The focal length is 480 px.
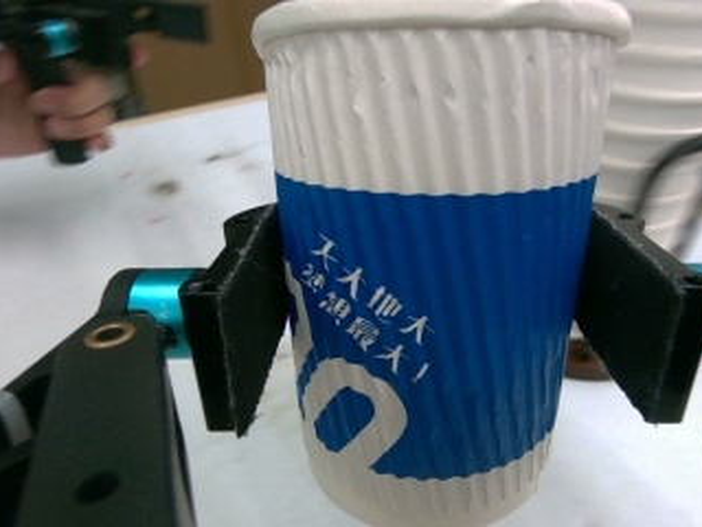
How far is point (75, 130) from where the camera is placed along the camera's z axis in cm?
32.9

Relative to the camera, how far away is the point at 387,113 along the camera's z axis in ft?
0.222

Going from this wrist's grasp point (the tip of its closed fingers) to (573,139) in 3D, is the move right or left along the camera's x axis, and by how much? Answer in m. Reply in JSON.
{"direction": "right", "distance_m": 0.017}

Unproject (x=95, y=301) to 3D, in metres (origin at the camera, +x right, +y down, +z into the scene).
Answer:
(-0.158, 0.024, 0.309)

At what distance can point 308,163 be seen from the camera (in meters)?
0.078

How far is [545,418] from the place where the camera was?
0.093 metres

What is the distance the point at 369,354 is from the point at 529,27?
2.18 inches

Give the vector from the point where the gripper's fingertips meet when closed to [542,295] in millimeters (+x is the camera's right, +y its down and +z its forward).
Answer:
(15, -1, -32)

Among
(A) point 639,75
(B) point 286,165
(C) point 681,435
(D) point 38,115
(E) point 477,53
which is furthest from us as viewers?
(D) point 38,115

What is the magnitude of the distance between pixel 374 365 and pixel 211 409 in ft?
0.091

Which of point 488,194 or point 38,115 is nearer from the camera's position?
point 488,194

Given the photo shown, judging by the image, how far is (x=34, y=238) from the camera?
37.3 cm

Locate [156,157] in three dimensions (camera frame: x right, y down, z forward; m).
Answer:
(-0.190, -0.105, 0.485)

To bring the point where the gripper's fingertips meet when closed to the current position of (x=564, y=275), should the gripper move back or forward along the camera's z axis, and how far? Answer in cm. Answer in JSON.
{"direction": "back", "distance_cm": 2.8}

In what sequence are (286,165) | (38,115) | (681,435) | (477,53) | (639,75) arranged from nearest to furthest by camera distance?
(477,53) < (286,165) < (639,75) < (681,435) < (38,115)

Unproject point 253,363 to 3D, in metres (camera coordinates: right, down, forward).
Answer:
(-0.017, 0.018, 0.086)

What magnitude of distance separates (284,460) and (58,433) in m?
0.173

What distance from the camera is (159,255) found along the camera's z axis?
1.137ft

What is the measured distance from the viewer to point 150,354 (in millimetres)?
66

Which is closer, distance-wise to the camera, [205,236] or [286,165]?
[286,165]

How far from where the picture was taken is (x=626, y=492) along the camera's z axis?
0.620 feet

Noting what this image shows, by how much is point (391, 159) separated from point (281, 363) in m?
0.205

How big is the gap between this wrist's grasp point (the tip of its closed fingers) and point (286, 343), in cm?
17.1

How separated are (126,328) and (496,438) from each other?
0.213 ft

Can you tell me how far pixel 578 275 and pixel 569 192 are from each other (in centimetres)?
2.1

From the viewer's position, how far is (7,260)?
1.153 feet

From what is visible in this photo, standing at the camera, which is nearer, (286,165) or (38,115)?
(286,165)
